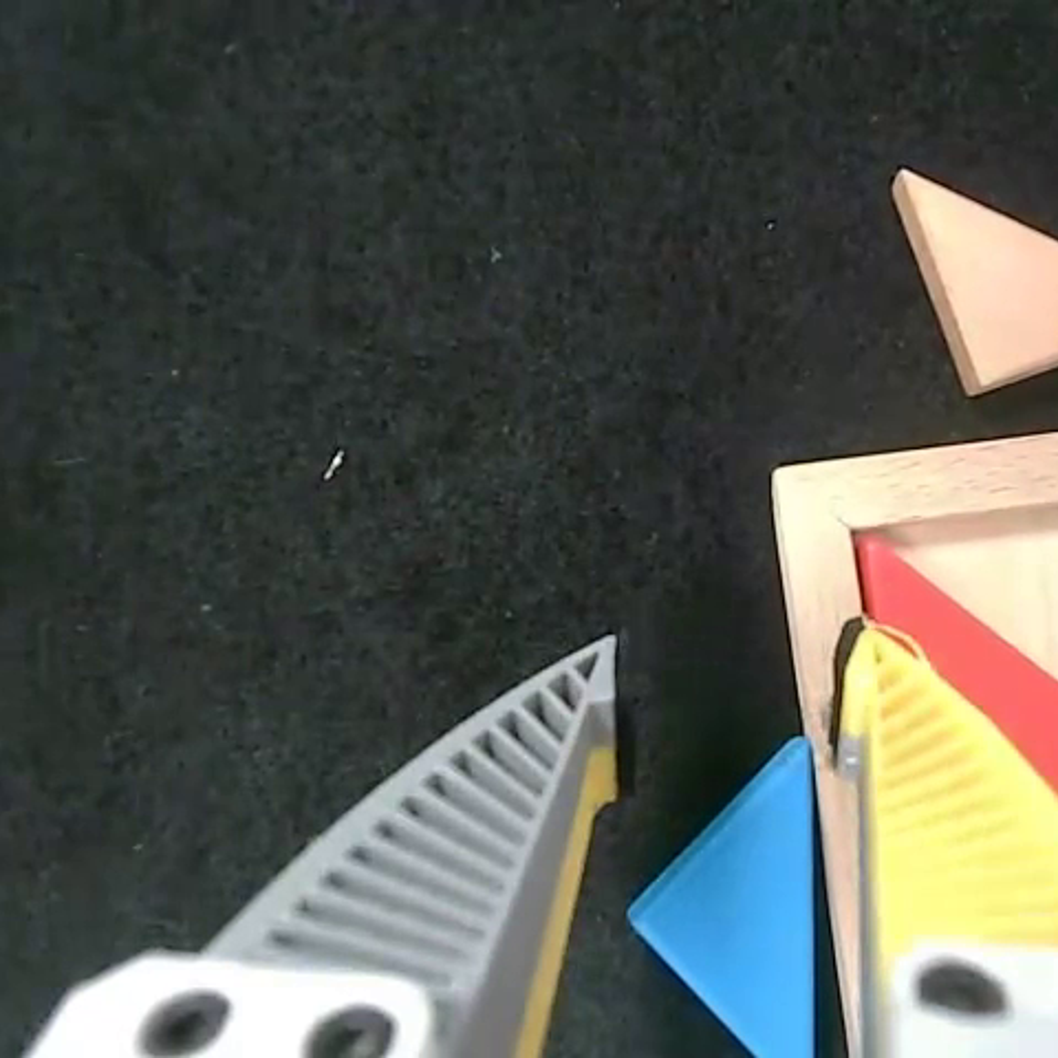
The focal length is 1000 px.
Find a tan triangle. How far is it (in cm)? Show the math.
Position in the image: (1026, 307)
Opposite edges: (979, 391), (1051, 239)
Size in the image = sqrt((1051 - 979)^2 + (391 - 239)^2) = 168 px
Physical size: about 2.5 cm
Depth = focal length * physical size / size in the image = 1000 * 2.5 / 168 = 14.9 cm
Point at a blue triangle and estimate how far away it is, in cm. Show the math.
Position in the image: (728, 913)
Opposite edges: (640, 897), (812, 897)
Size in the image = 812 - 640 = 172 px
Physical size: about 2.3 cm
Depth = focal length * physical size / size in the image = 1000 * 2.3 / 172 = 13.4 cm
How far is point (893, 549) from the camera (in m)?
0.145
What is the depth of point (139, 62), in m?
0.159
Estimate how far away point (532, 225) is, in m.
0.156
